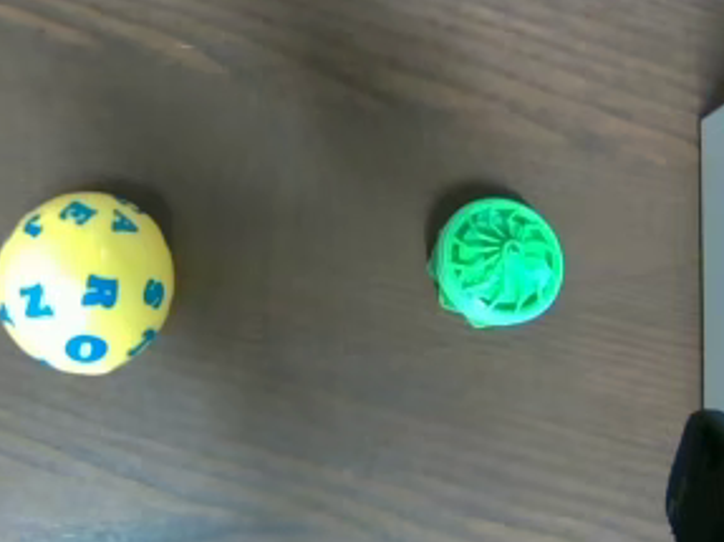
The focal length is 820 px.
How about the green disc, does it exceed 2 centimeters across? yes
